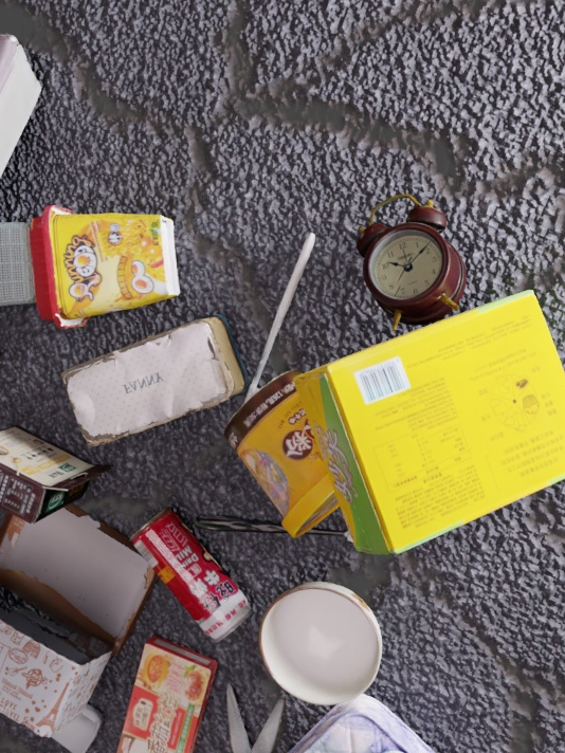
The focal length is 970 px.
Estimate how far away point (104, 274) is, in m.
0.876
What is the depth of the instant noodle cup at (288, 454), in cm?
88.2
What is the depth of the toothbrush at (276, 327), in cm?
92.2
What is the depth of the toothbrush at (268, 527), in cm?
94.6
